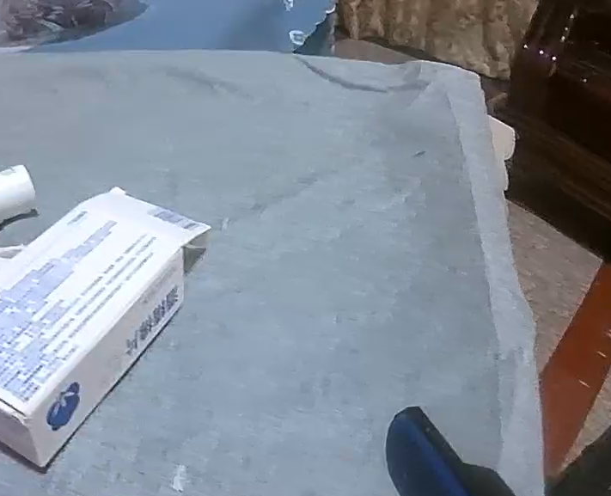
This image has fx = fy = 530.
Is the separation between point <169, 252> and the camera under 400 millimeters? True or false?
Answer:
True.
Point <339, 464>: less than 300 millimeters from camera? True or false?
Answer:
True.
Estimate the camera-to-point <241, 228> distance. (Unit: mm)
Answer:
274
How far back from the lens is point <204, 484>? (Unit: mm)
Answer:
165
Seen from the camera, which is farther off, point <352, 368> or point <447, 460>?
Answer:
point <352, 368>
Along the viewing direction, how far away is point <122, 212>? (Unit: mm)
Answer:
225
